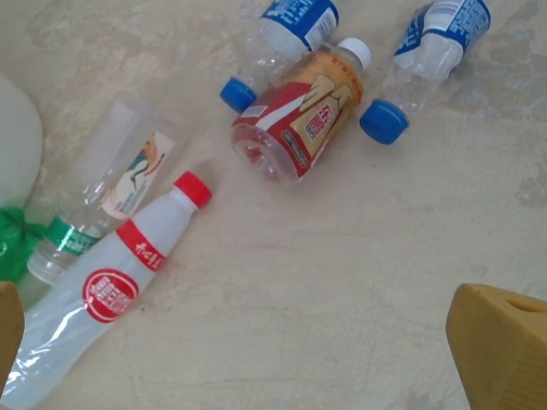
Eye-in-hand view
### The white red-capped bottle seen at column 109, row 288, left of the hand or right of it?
Left

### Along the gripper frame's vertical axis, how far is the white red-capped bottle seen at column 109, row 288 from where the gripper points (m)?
Down by 0.153 meters

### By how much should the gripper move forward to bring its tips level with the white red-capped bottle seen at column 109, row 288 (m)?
0.157 meters

